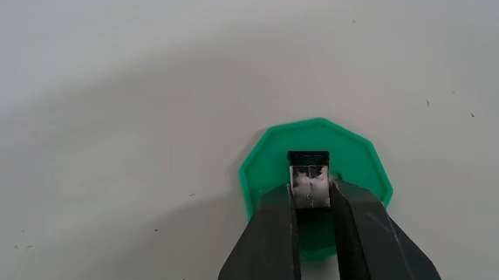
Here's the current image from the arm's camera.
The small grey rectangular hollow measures 1.2 cm across.
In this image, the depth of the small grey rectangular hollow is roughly 11.2 cm.
